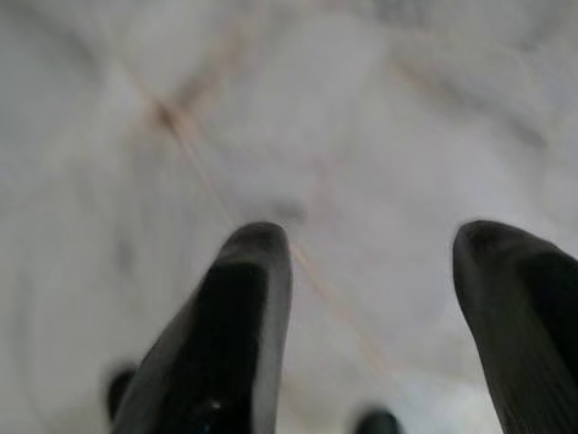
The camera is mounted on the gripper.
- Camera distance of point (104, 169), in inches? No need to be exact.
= 31
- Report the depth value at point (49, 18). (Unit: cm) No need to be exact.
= 85
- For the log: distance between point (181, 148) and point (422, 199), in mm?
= 371
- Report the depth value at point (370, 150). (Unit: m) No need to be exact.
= 0.70
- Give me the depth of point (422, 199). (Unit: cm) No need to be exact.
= 67
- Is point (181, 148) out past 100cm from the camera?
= No
